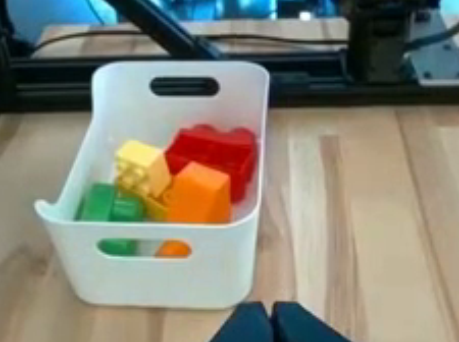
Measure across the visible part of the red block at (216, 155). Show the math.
Real size ≈ 6.6 cm
Edges: (177, 137), (251, 171)
Apparent size = √((251 - 177)² + (171 - 137)²) = 81 px
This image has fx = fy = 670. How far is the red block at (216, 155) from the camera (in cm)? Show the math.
Depth = focal length × real size / apparent size = 670 × 6.6 / 81 = 54.6 cm
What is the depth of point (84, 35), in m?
0.73
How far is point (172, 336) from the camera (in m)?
0.42
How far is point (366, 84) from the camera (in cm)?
60.4
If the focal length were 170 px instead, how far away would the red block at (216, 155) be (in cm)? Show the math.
Depth = focal length × real size / apparent size = 170 × 6.6 / 81 = 13.9 cm
